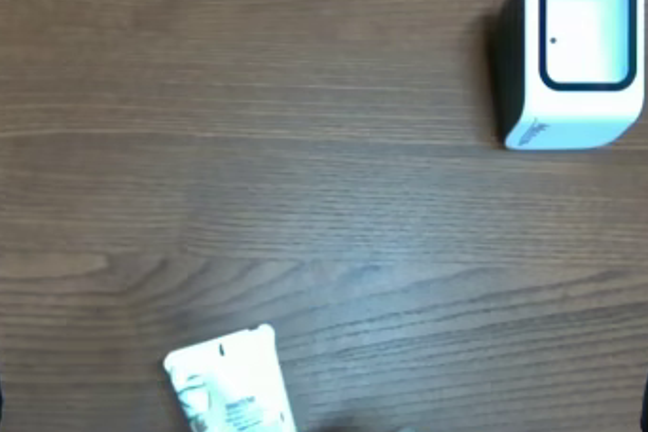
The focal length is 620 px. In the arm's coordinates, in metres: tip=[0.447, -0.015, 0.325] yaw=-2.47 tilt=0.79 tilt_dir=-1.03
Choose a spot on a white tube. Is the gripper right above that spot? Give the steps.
White tube: pixel (222, 370)
Going straight down, the gripper lands at: (248, 373)
Gap right in the picture ≈ -0.017 m
Gap up in the picture ≈ 0.002 m
Picture right, in the arm's axes = (cos(yaw), sin(yaw)) = (cos(-2.47), sin(-2.47)) = (-0.783, -0.622)
Picture up, in the arm's axes = (-sin(yaw), cos(yaw)) = (0.622, -0.783)
Move = gap right * picture right + gap up * picture up = -0.017 * (-0.783, -0.622) + 0.002 * (0.622, -0.783) = (0.015, 0.009) m
New position = tip + move = (0.447, -0.015) + (0.015, 0.009) = (0.462, -0.006) m
Distance to move = sqrt(0.015^2 + 0.009^2) = 0.017 m
Lined up (within 0.02 m)? 0.017 < 0.02, so yes
